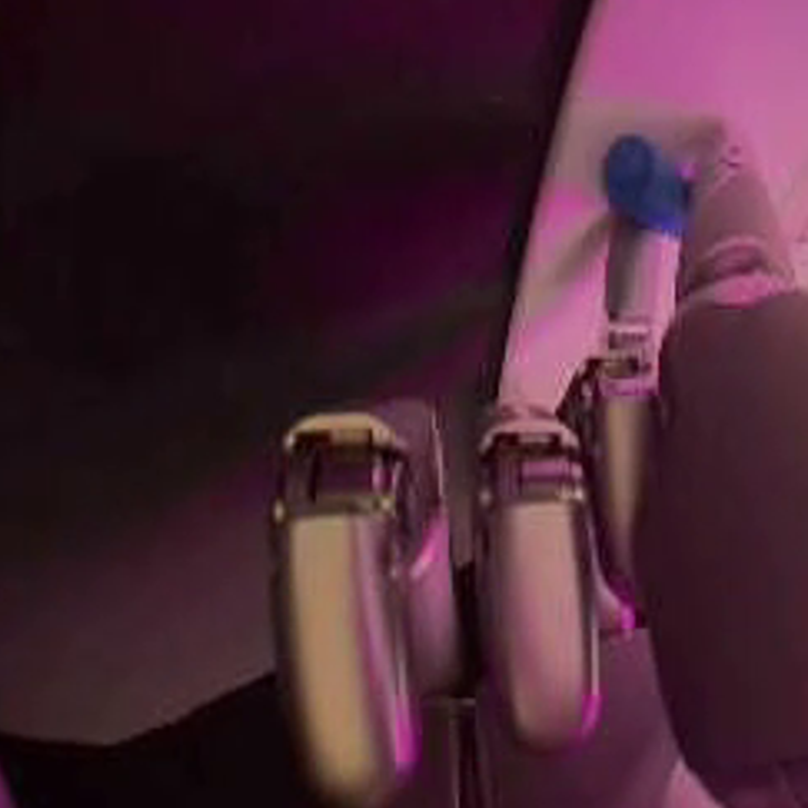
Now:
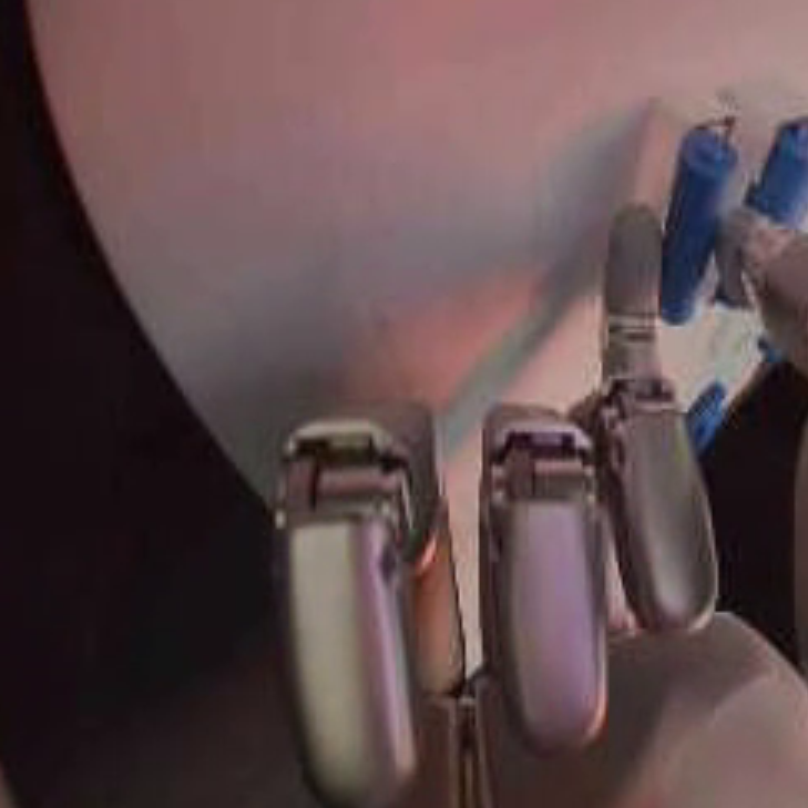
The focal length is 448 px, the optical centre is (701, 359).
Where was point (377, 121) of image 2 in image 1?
[761, 23]
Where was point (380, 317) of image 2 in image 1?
[680, 150]
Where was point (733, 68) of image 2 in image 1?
out of view
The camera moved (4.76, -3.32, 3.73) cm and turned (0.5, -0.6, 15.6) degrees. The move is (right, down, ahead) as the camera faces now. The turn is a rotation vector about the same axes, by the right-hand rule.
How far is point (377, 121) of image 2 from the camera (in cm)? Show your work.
Match in image 1: (761, 23)
Lens distortion: too large to triangulate
Depth by eye: about 5.5 cm
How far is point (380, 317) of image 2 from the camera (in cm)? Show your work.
Match in image 1: (680, 150)
Lens distortion: too large to triangulate
Depth by eye: about 7.5 cm
